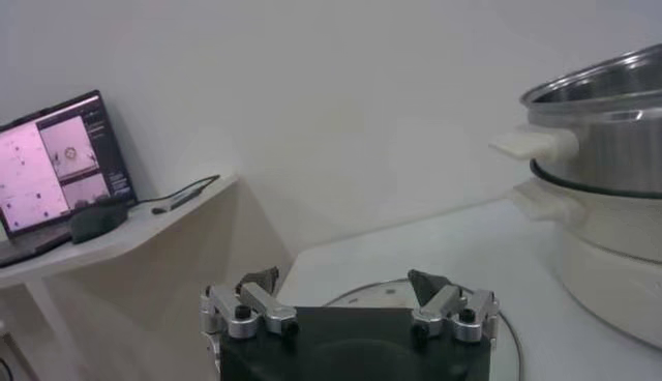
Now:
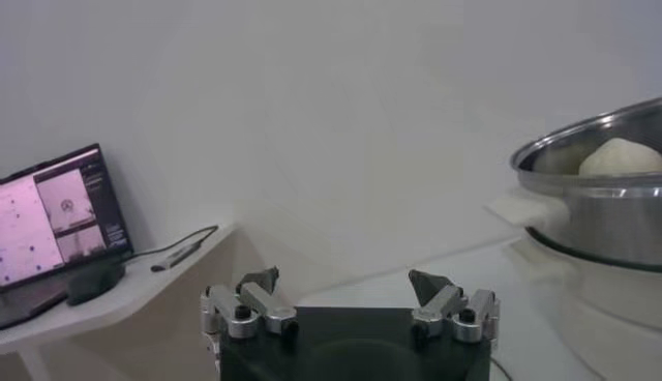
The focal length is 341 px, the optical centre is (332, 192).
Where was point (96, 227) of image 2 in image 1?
[100, 175]
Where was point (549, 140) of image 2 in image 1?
[565, 82]
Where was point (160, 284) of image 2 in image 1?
[161, 225]
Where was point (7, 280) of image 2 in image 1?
[17, 225]
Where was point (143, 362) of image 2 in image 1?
[149, 309]
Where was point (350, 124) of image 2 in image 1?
[355, 72]
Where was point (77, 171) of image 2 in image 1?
[78, 118]
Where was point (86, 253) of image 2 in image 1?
[91, 201]
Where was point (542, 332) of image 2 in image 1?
[541, 279]
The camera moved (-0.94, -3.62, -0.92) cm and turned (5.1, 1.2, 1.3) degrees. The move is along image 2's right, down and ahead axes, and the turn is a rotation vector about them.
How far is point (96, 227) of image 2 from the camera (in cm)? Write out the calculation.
Same point in image 1: (100, 175)
Lens distortion: small
Without the rotation = (100, 175) rotated by (-5.1, -1.2, -1.3) degrees = (89, 211)
Shift in y = 211 - 227 = -16 px
Pixels from centre = 211 - 192 = 19 px
Depth = (focal length · move down - pixels from centre · move ahead) / shift = (341 · (-3.62) - 19 · (-0.92)) / (-16) = (-1234.42 - (-17.48)) / (-16) = -1216.94 / (-16) = 76.1 cm
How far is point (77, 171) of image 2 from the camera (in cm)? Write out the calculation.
Same point in image 1: (78, 118)
Lens distortion: small
Without the rotation = (78, 118) rotated by (-5.1, -1.2, -1.3) degrees = (69, 154)
Shift in y = 154 - 171 = -17 px
Pixels from centre = 154 - 192 = -38 px
Depth = (focal length · move down - pixels from centre · move ahead) / shift = (341 · (-3.62) - (-38) · (-0.92)) / (-17) = (-1234.42 - 34.96) / (-17) = -1269.38 / (-17) = 74.7 cm
